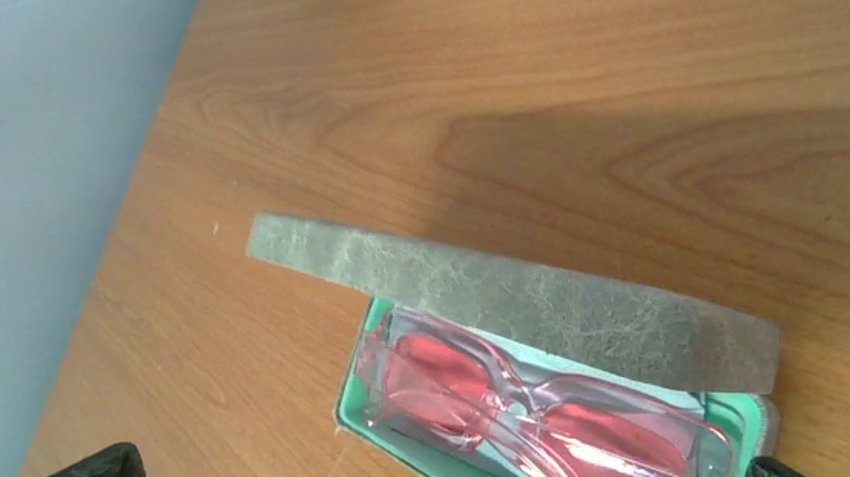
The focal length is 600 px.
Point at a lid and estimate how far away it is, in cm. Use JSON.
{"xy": [631, 330], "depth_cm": 10.7}
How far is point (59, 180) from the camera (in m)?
0.610
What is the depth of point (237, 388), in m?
0.349
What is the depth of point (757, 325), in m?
0.129
